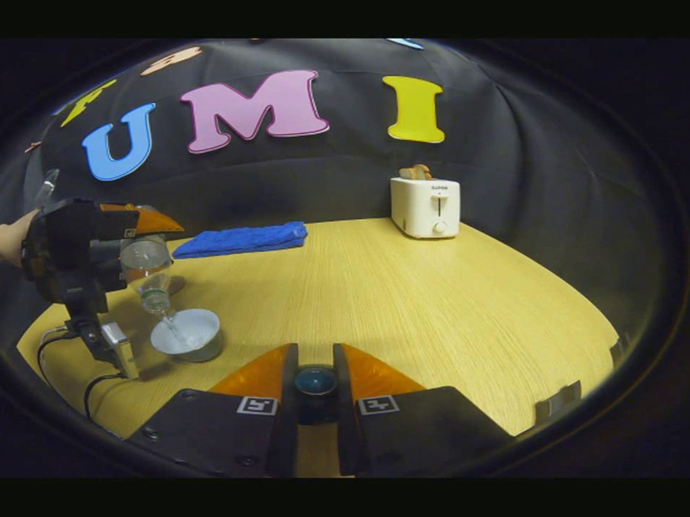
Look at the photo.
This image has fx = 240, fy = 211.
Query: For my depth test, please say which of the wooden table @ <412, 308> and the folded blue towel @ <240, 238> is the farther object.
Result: The more distant is the folded blue towel.
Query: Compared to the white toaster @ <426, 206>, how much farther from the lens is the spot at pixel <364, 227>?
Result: Roughly 15.9 cm.
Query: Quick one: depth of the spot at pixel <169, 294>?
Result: Maybe 34.4 cm.
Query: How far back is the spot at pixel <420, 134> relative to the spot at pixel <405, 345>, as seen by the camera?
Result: The gap is 36.6 cm.
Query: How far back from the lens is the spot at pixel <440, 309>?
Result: About 29.2 cm.
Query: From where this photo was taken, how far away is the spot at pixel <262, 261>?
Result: Looks like 47.9 cm.
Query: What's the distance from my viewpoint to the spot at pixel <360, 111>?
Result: That's 53.6 cm.
